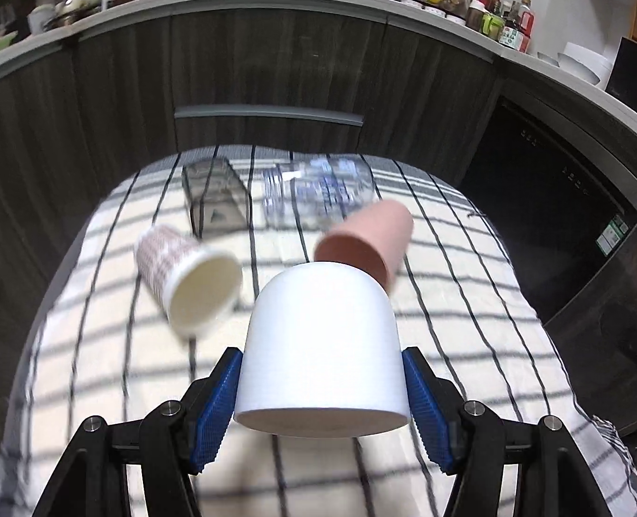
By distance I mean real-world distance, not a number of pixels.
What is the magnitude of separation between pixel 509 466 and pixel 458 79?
945mm

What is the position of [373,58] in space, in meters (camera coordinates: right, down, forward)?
(0.153, -0.570, 0.664)

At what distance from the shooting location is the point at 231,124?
0.796 m

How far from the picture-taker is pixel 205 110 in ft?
2.456

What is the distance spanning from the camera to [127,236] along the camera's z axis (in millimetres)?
286

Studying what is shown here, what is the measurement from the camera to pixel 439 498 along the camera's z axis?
0.147 m

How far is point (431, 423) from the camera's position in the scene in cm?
6.8

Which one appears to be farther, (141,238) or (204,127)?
(204,127)

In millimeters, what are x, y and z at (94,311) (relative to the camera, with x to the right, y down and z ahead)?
(-218, 47, 214)

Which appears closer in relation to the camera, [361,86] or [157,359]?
[157,359]

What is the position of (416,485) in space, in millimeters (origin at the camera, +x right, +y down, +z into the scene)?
(73, 167, 155)

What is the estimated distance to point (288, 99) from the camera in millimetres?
754

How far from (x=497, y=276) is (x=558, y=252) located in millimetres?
371

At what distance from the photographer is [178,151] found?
0.839 metres

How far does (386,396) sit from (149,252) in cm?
21.1

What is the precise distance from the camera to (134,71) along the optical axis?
60.2 centimetres

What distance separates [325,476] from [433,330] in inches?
6.62

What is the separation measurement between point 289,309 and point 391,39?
845mm

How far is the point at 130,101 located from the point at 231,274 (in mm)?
864

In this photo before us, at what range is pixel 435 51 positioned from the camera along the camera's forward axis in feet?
2.066

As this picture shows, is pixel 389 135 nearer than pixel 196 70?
No

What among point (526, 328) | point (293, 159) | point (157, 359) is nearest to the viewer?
point (157, 359)

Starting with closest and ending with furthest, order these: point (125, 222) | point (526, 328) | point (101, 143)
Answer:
point (526, 328) → point (125, 222) → point (101, 143)
